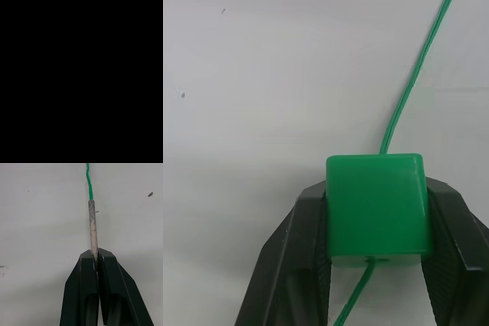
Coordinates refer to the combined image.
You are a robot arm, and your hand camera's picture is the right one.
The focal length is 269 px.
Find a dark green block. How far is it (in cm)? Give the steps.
Location: (377, 204)
Endpoints: (328, 211), (426, 207)
Size in the image = sqrt((426 - 328)**2 + (211 - 207)**2) = 98 px
Physical size ~ 2.7 cm
Distance = focal length * physical size / size in the image = 269 * 2.7 / 98 = 7.4 cm
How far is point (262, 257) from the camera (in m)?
0.062
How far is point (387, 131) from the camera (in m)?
0.115
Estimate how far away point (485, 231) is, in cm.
6.4
